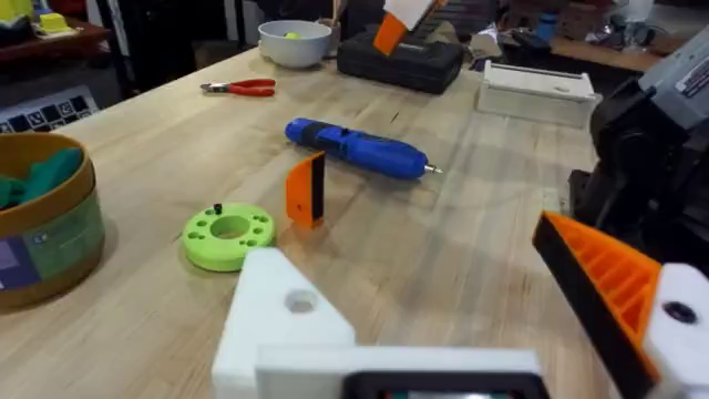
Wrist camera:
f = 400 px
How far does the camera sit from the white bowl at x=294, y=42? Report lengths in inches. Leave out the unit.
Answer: 31.1
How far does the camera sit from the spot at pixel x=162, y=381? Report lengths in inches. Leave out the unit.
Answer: 11.4
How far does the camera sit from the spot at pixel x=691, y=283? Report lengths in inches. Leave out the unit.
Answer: 5.8
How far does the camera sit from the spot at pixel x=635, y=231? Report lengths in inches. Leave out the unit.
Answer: 17.3
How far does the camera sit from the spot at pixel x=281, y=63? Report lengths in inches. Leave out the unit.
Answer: 33.0
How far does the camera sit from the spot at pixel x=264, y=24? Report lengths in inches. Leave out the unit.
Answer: 33.5
